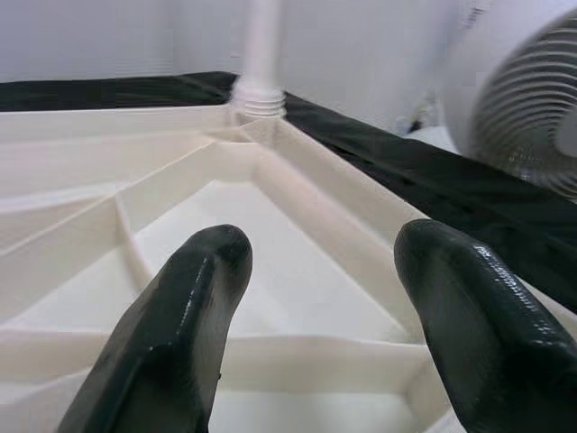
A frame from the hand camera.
In this image, the depth of the point at (153, 299) is roughly 6.5 cm.
Out of the point at (508, 104) and the point at (201, 116), the one further from the camera is the point at (508, 104).
A straight line from the point at (316, 276) to the point at (153, 299) would be 14.3 cm long.
